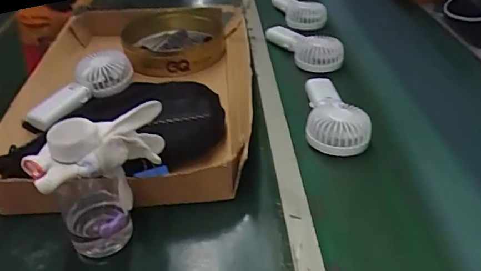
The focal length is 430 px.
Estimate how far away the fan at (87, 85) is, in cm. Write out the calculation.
Edges: (23, 119), (131, 64)
Physical size ≈ 18.3 cm
Apparent size = √((131 − 23)² + (119 − 64)²) = 121 px
Depth = focal length × physical size / apparent size = 430 × 18.3 / 121 = 65.0 cm
